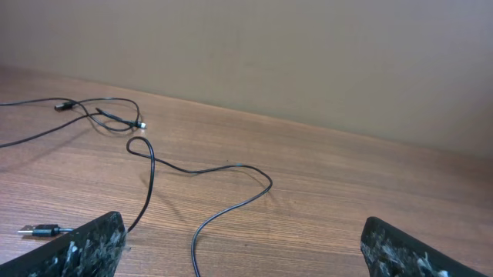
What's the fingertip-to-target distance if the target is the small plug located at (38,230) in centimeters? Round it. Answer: 26
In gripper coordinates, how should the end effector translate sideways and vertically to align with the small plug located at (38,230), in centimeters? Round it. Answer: left: 21 and down: 12
